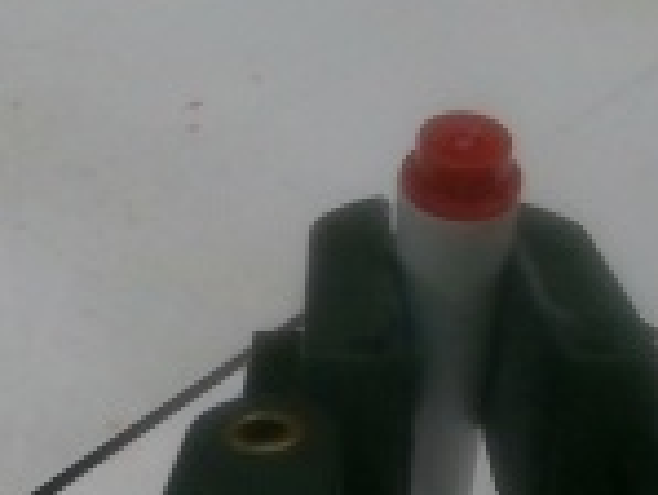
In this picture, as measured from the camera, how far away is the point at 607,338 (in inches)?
3.06

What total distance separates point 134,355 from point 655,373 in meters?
0.163

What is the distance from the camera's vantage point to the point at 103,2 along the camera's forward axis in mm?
340

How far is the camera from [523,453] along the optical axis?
8.4 cm

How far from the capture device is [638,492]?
0.074m

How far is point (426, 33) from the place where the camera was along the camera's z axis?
331 mm

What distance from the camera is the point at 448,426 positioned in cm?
10.0

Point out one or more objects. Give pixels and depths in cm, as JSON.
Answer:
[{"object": "marker", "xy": [452, 316], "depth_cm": 9.4}]

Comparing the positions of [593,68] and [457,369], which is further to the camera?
[593,68]

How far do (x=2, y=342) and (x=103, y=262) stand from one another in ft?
0.108

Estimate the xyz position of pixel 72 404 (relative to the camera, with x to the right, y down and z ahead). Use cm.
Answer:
(-5.6, 3.4, 21.1)

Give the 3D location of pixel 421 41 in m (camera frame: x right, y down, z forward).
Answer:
(0.032, -0.070, 0.328)

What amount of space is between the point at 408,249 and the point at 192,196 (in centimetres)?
17.8

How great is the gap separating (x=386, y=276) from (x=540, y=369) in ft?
0.059

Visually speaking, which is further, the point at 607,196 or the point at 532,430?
the point at 607,196

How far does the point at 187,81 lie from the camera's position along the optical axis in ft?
1.000

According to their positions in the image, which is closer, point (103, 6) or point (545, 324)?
point (545, 324)

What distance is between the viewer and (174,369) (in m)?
0.219
